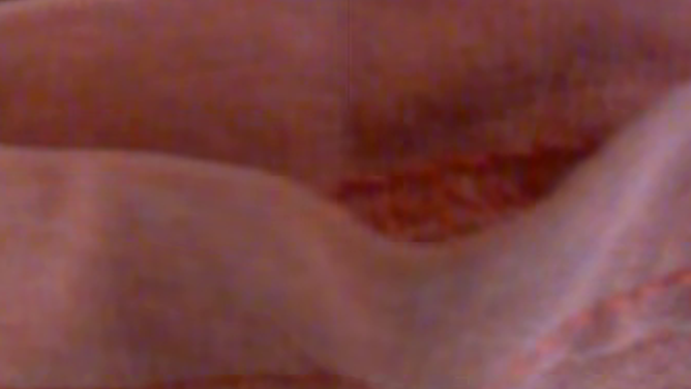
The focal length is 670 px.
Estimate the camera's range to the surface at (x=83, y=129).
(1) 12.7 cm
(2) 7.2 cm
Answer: 2
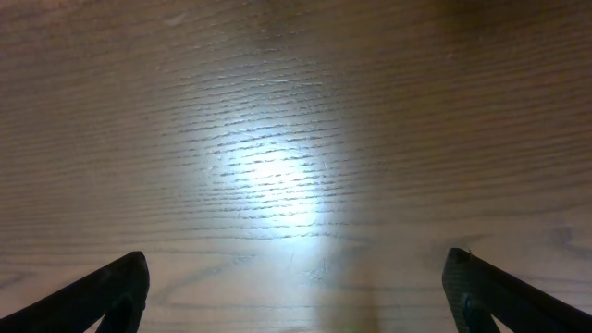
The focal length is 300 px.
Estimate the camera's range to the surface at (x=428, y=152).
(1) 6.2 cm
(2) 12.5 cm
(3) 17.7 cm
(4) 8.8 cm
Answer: 3
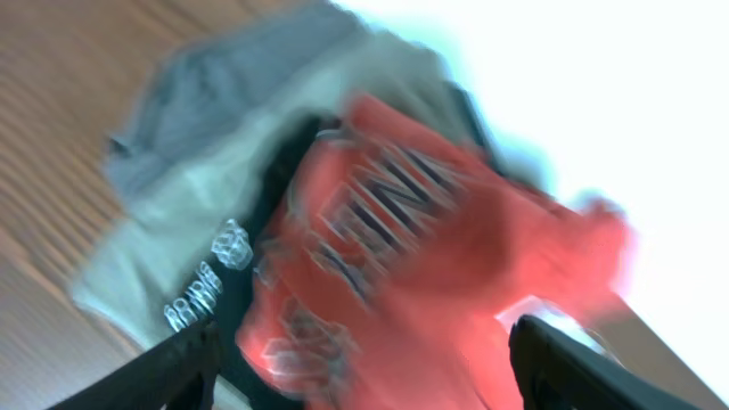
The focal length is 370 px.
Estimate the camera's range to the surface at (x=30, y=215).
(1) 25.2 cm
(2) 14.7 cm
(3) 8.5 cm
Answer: 1
